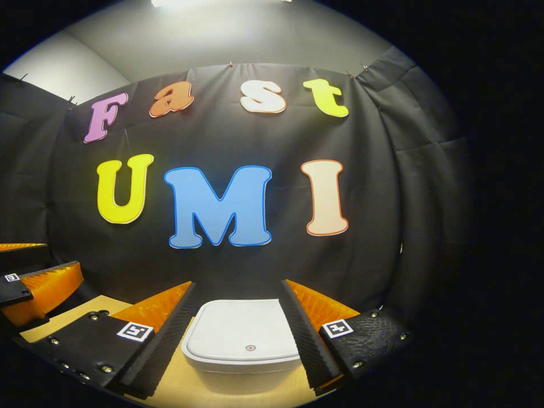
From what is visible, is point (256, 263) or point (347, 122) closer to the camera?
point (256, 263)

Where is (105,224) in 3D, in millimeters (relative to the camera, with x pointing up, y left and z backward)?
(-86, 632, -478)

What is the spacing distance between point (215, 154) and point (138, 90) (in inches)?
23.13

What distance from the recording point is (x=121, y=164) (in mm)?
504

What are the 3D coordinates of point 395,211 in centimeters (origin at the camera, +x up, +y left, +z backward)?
(-3.0, -56.7, -68.5)

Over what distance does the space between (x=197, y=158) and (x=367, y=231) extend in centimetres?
72.0

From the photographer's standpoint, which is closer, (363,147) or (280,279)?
(280,279)

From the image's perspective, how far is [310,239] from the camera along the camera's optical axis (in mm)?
623

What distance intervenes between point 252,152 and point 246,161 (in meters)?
0.045

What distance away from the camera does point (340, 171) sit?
67.4 cm

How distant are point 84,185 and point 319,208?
0.957m

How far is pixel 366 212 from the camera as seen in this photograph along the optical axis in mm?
680

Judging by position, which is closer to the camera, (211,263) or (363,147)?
(211,263)

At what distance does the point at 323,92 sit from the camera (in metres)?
0.719

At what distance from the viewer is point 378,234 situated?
0.669 m

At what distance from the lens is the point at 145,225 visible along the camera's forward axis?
0.518m

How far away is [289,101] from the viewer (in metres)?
0.669
